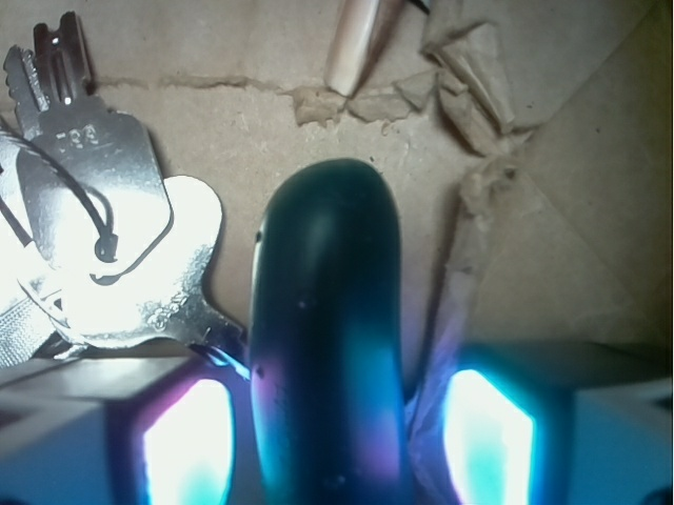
### Can you tell how far the point at column 122, row 262 is from the camera?
Around 6.0 cm.

### How far is the point at column 632, row 323 located from the keys seen at column 101, row 253?
Around 9.9 cm.

### How far back from the lens is the keys seen at column 101, row 253?
Around 6.0 cm.

### Need depth of the point at column 542, row 314 from the camera.
Around 6.2 cm.

### Camera-to-point at column 96, row 29 range?
Around 6.1 cm.

### How far from the camera would you say the point at column 546, row 319 is?
Around 6.2 cm.

